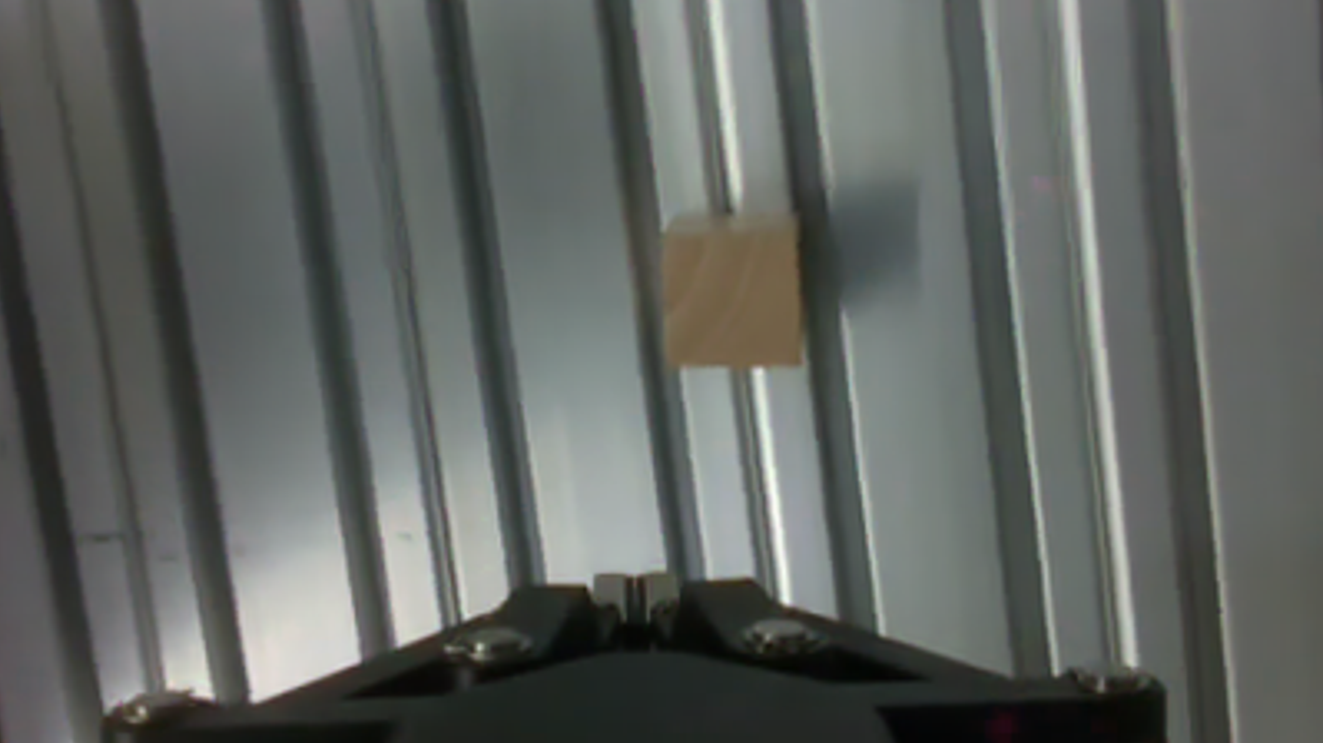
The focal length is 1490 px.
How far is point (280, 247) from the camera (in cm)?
36.9
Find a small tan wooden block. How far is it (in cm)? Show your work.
Location: (731, 257)
Opposite edges: (732, 220), (732, 366)
Apparent size = 366 - 220 = 146 px
Physical size ≈ 3.2 cm
Depth = focal length * physical size / apparent size = 1490 * 3.2 / 146 = 32.7 cm
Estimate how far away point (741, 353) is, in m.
0.33
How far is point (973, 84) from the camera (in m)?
0.34
